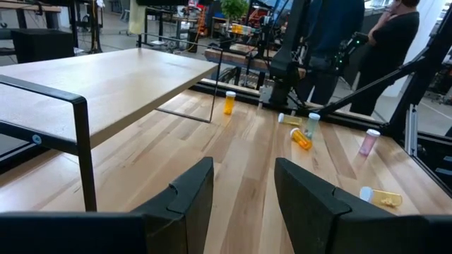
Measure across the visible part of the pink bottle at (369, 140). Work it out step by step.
Real size ≈ 6.3 cm
Opposite edges: (363, 154), (374, 130)
Apparent size = √((374 - 363)² + (154 - 130)²) = 26 px
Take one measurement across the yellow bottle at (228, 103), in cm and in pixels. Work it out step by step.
Real size ≈ 6.2 cm
Opposite edges: (227, 113), (231, 91)
Apparent size = √((231 - 227)² + (113 - 91)²) = 22 px
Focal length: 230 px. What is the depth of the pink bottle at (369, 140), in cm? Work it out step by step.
Distance = focal length × real size / apparent size = 230 × 6.3 / 26 = 55.7 cm
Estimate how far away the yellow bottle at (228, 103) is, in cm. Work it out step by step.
Distance = focal length × real size / apparent size = 230 × 6.2 / 22 = 64.8 cm
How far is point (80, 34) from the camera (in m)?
4.080
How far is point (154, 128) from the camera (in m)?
0.494
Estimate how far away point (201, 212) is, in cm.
7.4
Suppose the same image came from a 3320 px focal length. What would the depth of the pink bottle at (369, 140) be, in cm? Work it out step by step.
Distance = focal length × real size / apparent size = 3320 × 6.3 / 26 = 804.5 cm
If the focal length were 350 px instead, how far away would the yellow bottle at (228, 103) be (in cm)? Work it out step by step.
Distance = focal length × real size / apparent size = 350 × 6.2 / 22 = 98.6 cm
